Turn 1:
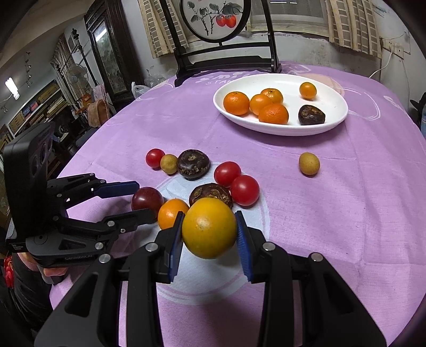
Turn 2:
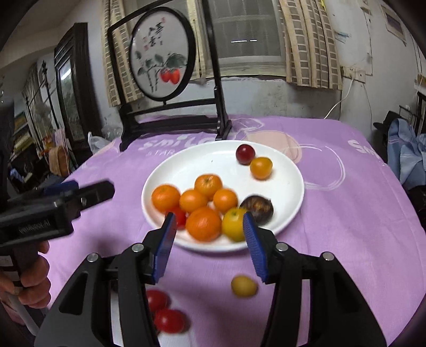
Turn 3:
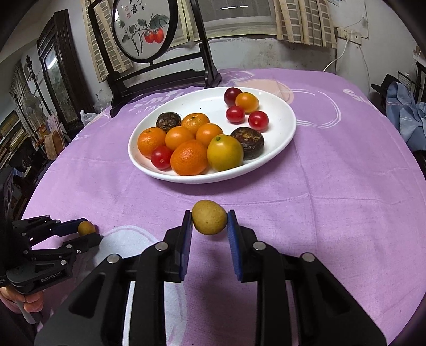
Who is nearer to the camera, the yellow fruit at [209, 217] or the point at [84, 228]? The nearer one is the yellow fruit at [209, 217].
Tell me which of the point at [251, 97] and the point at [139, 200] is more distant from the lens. I'd go with the point at [251, 97].
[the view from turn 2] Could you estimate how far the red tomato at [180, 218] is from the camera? Depth: 197 millimetres.
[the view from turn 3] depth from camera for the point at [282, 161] The depth is 184 millimetres.
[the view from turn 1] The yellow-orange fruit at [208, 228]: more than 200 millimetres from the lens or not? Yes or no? No
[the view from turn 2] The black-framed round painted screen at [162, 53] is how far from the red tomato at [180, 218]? About 405 millimetres.
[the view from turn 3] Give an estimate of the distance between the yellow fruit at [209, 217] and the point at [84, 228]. 163 millimetres or so.
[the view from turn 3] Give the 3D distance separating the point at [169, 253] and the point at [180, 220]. Just about 88 millimetres.
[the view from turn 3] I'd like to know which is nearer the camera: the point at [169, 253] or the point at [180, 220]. The point at [169, 253], it seems.
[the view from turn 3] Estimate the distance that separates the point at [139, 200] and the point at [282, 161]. It comes to 181 millimetres.
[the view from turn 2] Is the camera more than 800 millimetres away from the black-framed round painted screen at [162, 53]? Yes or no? No
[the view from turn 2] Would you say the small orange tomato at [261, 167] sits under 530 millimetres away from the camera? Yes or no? Yes
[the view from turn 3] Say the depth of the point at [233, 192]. Close to 172 millimetres.
